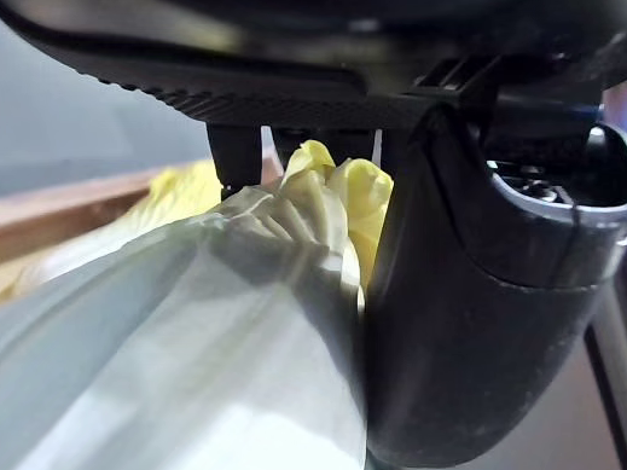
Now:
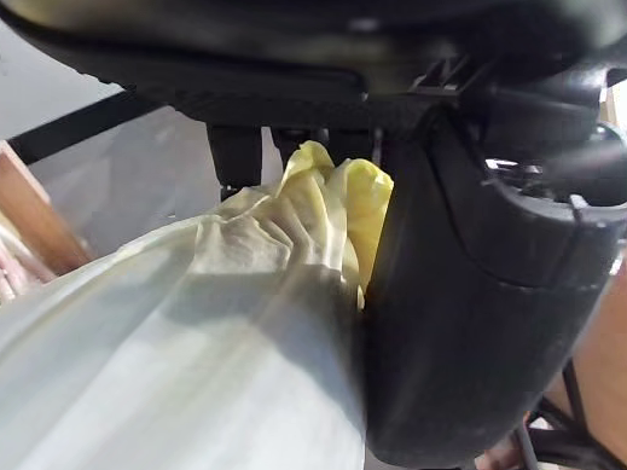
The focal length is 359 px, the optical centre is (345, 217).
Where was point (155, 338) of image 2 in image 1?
moved
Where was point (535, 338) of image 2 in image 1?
on the gripper
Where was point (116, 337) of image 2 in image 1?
moved
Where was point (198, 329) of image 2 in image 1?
moved
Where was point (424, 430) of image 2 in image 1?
on the gripper
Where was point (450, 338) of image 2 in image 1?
on the gripper
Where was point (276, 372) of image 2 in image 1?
moved
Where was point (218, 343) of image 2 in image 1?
moved
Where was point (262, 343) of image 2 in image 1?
moved
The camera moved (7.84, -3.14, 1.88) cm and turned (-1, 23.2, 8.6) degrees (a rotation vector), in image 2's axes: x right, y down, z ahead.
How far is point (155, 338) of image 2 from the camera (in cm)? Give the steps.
Same point in image 1: it moved, so can't triangulate
Depth ≈ 6.3 cm
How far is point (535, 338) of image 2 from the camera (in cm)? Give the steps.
Same point in image 1: it moves with the camera, so can't triangulate
Depth ≈ 5.3 cm
